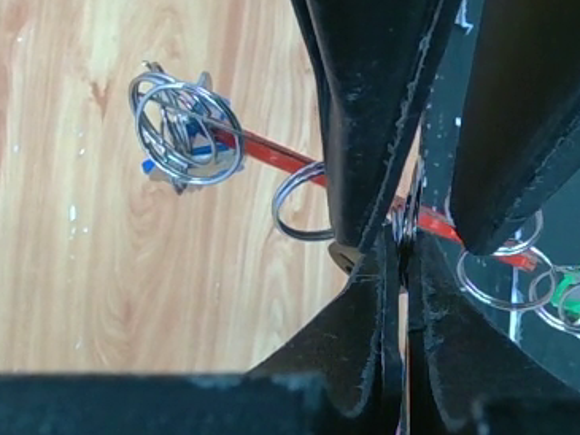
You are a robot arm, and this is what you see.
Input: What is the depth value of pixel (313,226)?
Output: 436 millimetres.
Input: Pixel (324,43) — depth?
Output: 73 millimetres.
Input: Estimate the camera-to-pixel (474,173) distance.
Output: 113 millimetres.
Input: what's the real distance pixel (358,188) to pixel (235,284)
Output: 348 millimetres.
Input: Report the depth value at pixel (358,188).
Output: 98 millimetres.
